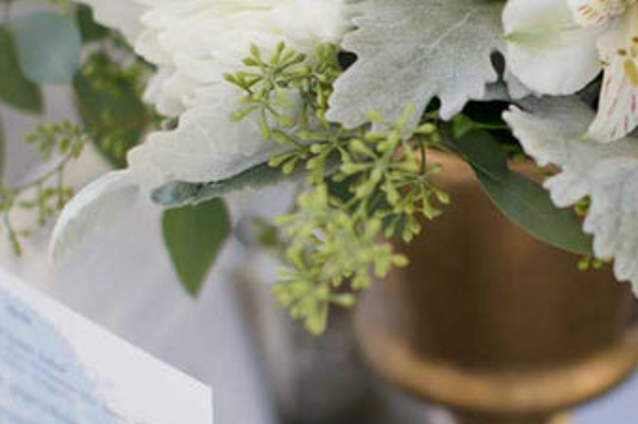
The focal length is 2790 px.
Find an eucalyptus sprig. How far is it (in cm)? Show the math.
Position in the image: (334, 182)
Endpoints: (295, 51), (366, 286)
Apparent span = sqrt((366 - 295)**2 + (286 - 51)**2) = 245 px
True span ~ 5.4 cm
Depth = focal length * true span / apparent span = 2790 * 5.4 / 245 = 61.5 cm
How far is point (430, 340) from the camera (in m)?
0.709
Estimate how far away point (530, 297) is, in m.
0.690
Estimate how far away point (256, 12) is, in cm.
61.3
